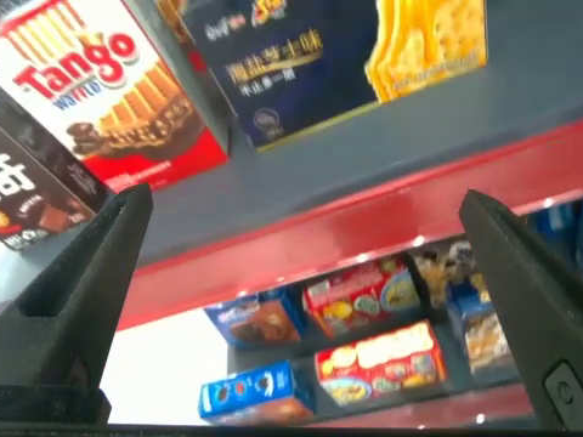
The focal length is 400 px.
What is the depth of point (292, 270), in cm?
24.6
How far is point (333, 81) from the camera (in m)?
0.249
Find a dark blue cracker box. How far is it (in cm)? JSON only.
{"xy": [262, 395], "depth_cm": 50.9}
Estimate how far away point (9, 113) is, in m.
0.263
